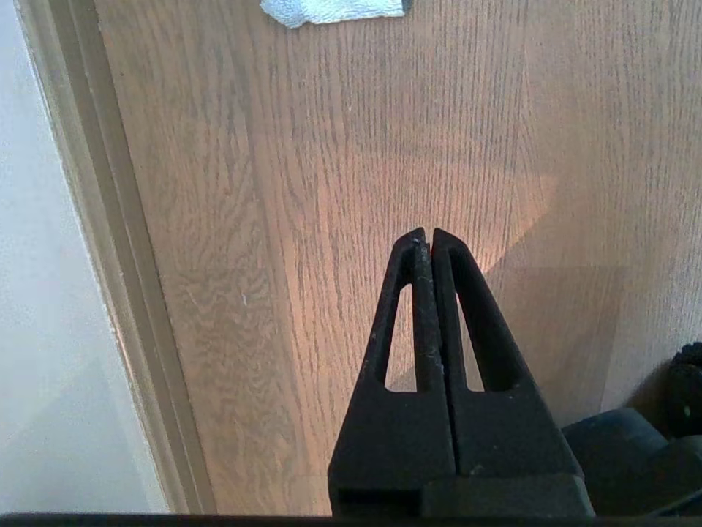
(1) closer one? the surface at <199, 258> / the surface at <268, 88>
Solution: The surface at <268, 88> is nearer.
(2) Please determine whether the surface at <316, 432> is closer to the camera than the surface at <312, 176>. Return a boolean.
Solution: false
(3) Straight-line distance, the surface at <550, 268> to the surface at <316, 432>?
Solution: Straight line: 34.2 centimetres.
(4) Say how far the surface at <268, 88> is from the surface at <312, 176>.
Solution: It comes to 8.8 centimetres.
